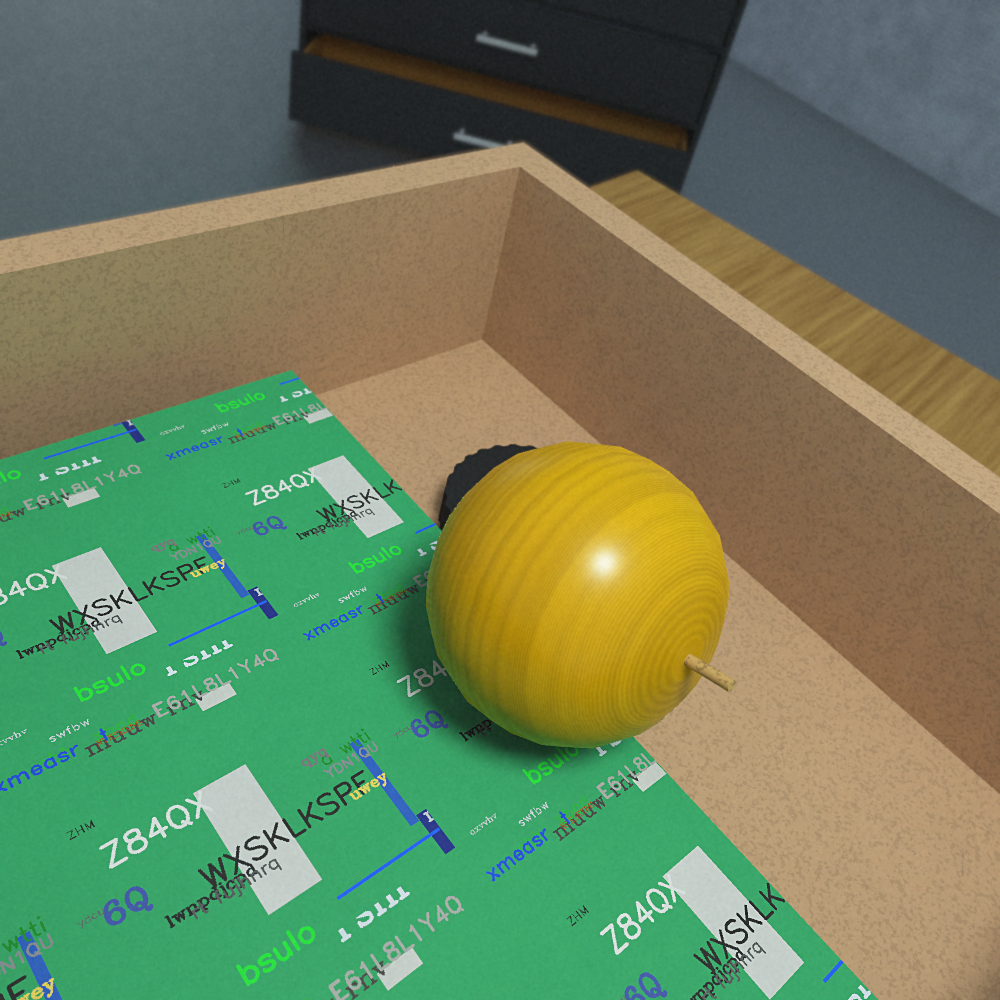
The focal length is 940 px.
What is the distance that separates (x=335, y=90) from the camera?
174.1cm

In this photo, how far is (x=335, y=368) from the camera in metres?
0.323

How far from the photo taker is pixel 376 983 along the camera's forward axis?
168 millimetres

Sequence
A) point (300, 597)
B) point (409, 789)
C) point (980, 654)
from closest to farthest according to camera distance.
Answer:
point (409, 789), point (300, 597), point (980, 654)

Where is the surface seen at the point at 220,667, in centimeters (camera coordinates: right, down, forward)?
(-6.1, 3.7, 20.6)

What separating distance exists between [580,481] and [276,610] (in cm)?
8.5

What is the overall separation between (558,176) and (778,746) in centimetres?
19.6

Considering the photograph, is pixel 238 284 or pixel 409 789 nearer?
pixel 409 789

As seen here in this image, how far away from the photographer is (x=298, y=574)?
22.8 centimetres

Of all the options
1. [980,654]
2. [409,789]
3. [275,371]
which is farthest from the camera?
[275,371]

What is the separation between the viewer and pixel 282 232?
0.271 m

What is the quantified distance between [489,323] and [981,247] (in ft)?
6.667

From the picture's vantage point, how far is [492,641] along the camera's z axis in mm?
173

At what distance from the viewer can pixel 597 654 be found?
0.553ft

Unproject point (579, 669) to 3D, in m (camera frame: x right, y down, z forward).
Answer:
(0.014, 0.031, 0.169)

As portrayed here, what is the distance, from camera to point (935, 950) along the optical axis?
22.7 cm

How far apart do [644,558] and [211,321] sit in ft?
0.540

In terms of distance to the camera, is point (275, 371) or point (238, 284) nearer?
point (238, 284)

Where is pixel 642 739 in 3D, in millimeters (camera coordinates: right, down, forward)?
(38, 64, 253)

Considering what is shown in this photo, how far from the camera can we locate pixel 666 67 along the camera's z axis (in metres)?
1.727

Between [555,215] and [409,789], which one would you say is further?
[555,215]

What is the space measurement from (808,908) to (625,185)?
37.8 centimetres

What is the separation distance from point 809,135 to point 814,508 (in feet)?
7.598
